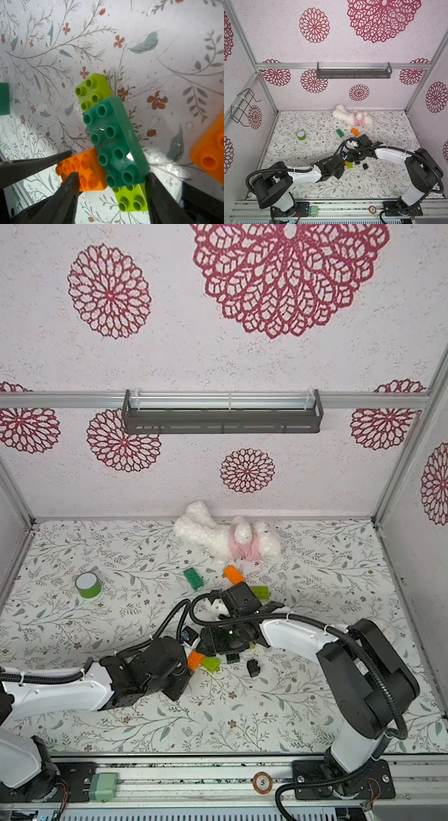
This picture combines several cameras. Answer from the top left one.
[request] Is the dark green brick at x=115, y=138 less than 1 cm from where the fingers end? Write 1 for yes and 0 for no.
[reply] 0
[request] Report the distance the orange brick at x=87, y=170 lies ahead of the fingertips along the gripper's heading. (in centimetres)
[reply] Around 1.8 cm.
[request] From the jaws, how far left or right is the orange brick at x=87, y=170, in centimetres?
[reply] Left: 2.4 cm.
